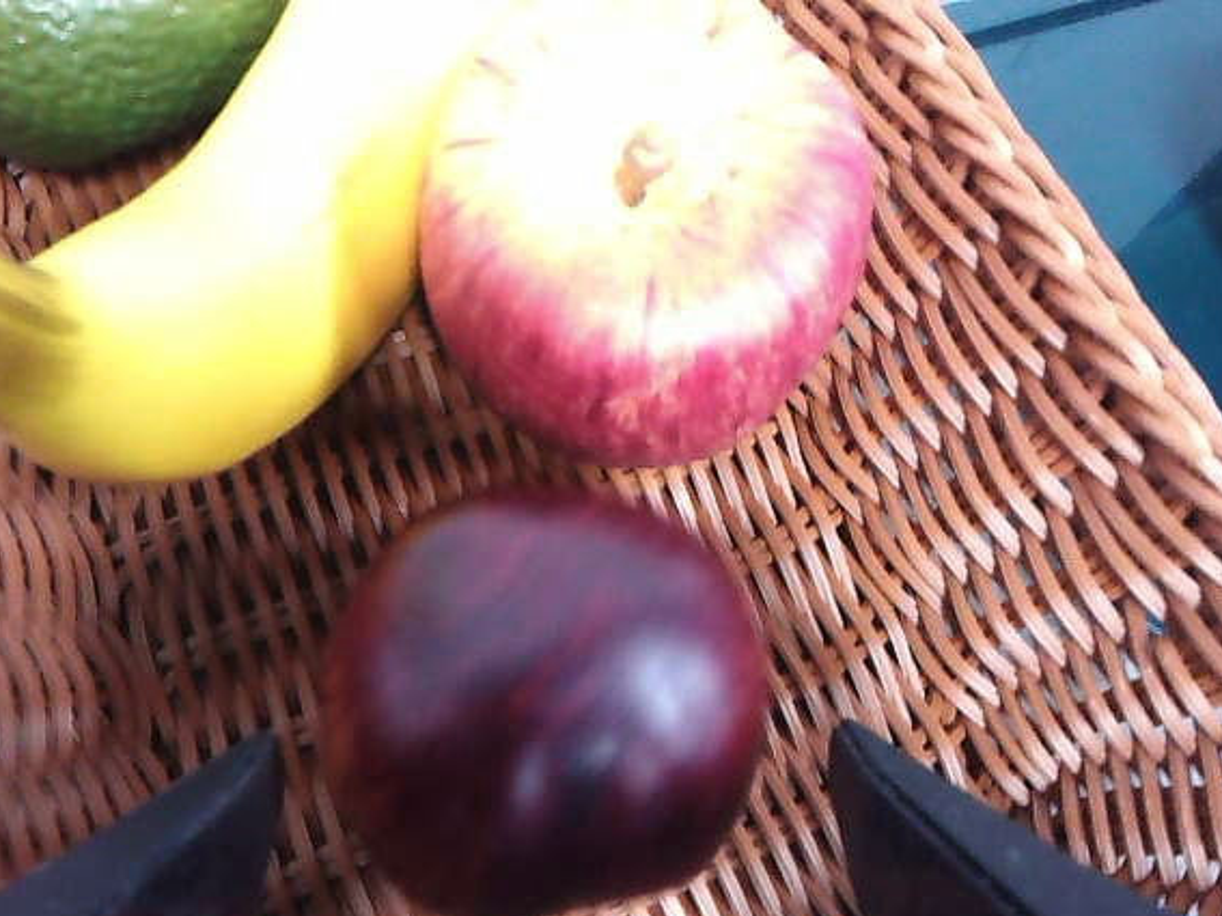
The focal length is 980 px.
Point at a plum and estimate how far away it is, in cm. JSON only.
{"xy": [546, 701], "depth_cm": 11.1}
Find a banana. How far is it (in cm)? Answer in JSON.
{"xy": [177, 324], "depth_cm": 12.7}
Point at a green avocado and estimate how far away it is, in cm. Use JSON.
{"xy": [59, 65], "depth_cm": 16.4}
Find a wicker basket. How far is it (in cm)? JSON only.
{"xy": [977, 496], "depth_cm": 16.4}
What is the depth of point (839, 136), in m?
0.134
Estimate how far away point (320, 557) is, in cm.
17.8
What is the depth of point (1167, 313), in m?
0.221
